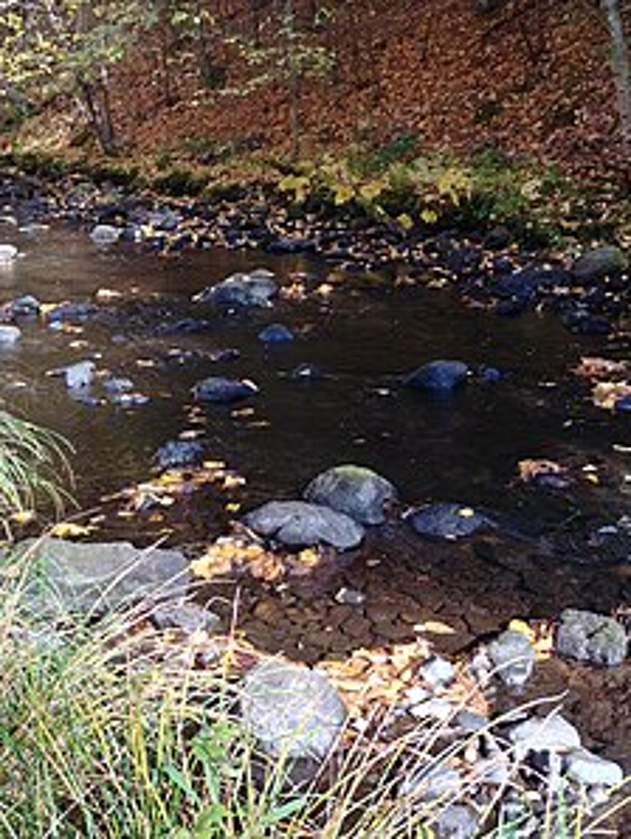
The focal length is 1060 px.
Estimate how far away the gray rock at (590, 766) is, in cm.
316.6
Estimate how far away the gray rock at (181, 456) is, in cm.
606.6
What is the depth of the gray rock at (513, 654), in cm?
389.8
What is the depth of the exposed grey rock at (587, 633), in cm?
399.2
